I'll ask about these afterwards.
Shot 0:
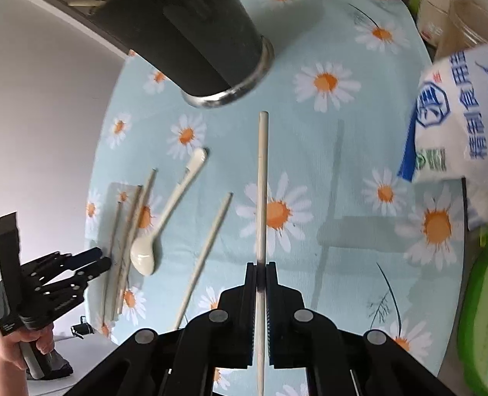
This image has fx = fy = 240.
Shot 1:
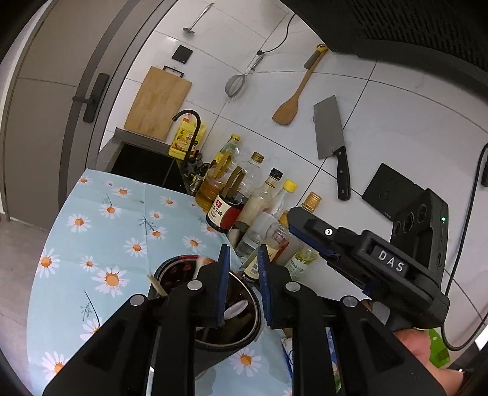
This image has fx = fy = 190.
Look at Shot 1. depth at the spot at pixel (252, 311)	163 mm
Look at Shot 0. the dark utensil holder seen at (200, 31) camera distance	149 mm
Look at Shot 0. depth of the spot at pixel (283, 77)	213 mm
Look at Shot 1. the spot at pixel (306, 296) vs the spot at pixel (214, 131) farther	the spot at pixel (214, 131)
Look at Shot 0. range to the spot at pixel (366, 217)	162 mm
